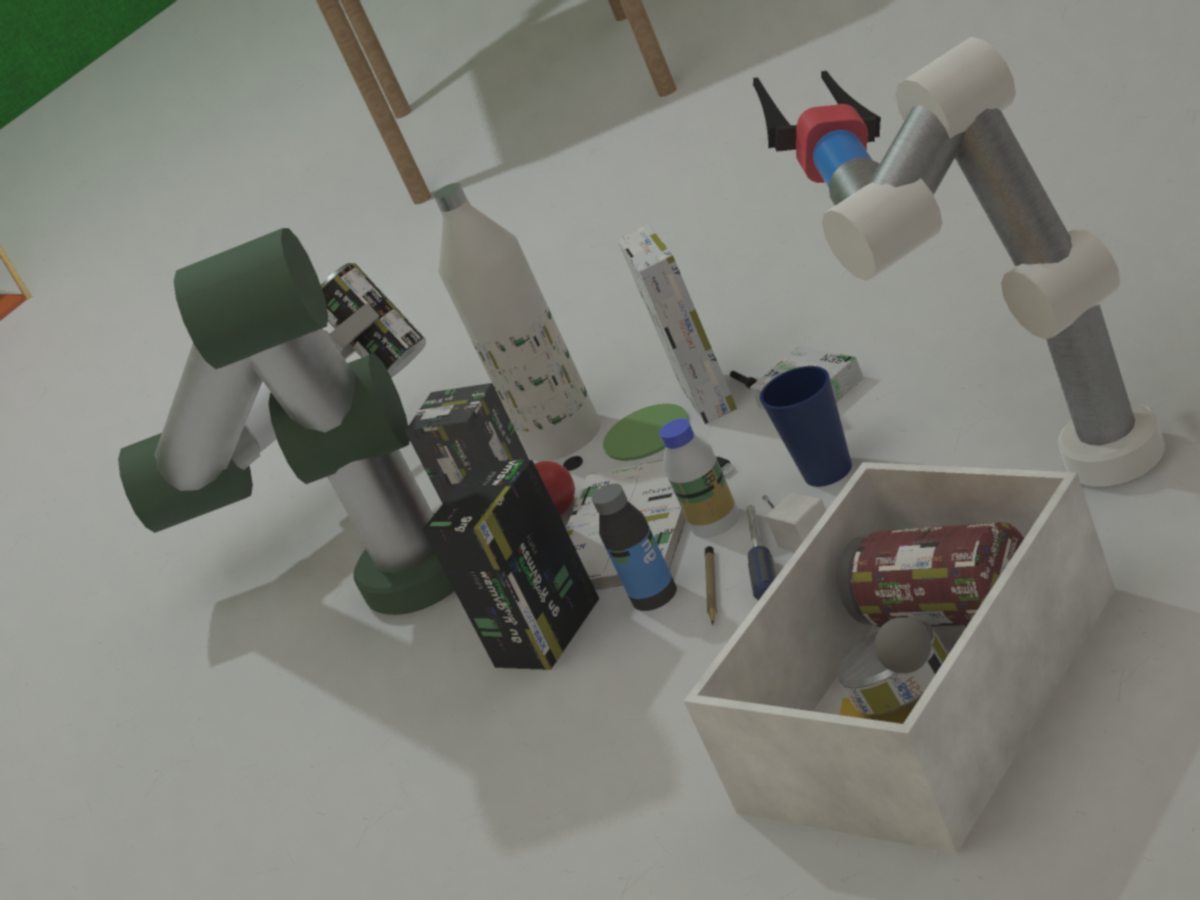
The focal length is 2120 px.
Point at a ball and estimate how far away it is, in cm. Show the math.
Pixel: (902, 645)
Edge pixels: (875, 645), (930, 645)
Apparent span = 930 - 875 = 55 px
Physical span: about 4.1 cm
Depth = focal length * physical span / apparent span = 2120 * 4.1 / 55 = 158.0 cm
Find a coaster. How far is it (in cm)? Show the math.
Pixel: (641, 432)
Edge pixels: (605, 452), (685, 412)
Apparent span = sqrt((685 - 605)^2 + (452 - 412)^2) = 89 px
Physical span: about 9.4 cm
Depth = focal length * physical span / apparent span = 2120 * 9.4 / 89 = 223.9 cm
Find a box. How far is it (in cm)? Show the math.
Pixel: (677, 323)
Edge pixels: (637, 229), (718, 417)
Apparent span = sqrt((718 - 637)^2 + (417 - 229)^2) = 205 px
Physical span: about 21.0 cm
Depth = focal length * physical span / apparent span = 2120 * 21.0 / 205 = 217.2 cm
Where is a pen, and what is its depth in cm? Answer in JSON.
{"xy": [710, 583], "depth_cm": 193.5}
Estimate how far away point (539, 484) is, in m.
1.93
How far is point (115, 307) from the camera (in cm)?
312.9
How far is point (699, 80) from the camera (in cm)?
298.8
